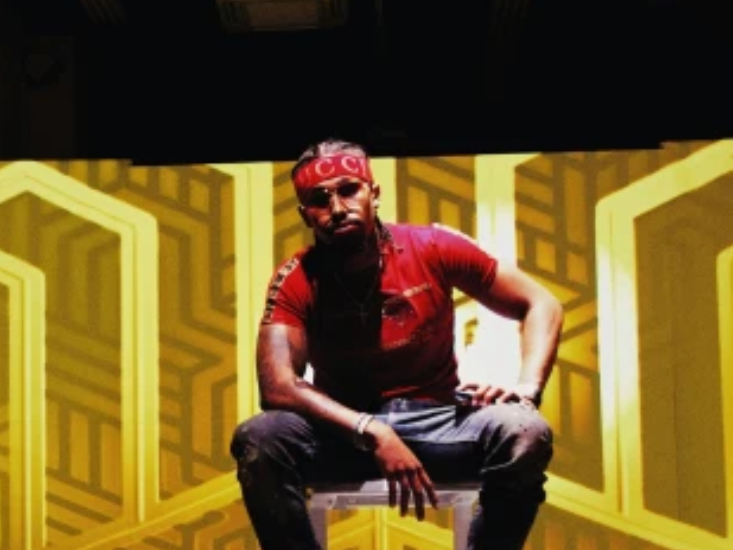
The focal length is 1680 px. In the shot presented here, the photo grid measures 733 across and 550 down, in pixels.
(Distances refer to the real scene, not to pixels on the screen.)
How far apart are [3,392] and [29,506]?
1.71 feet

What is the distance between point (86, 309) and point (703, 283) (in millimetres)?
2741

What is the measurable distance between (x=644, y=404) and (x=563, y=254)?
75 centimetres

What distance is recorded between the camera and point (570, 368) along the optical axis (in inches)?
295

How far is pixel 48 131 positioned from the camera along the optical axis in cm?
975

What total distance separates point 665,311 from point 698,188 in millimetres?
567

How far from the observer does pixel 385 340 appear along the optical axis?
2964 millimetres

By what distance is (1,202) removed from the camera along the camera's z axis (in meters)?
7.55

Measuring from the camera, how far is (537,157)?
25.0 feet

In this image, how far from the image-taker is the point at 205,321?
294 inches

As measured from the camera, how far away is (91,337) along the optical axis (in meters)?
7.45

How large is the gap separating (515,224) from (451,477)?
479 cm

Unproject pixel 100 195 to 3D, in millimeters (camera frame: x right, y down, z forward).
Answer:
(-1193, -356, 7523)

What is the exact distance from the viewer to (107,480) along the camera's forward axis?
7414 mm

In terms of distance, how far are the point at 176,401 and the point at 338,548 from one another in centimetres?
97

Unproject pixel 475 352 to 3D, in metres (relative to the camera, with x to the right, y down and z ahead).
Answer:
(0.48, 0.34, 7.48)

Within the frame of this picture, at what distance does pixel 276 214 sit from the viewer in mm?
7513

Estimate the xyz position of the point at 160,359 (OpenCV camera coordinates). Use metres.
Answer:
(-0.92, 0.37, 7.44)
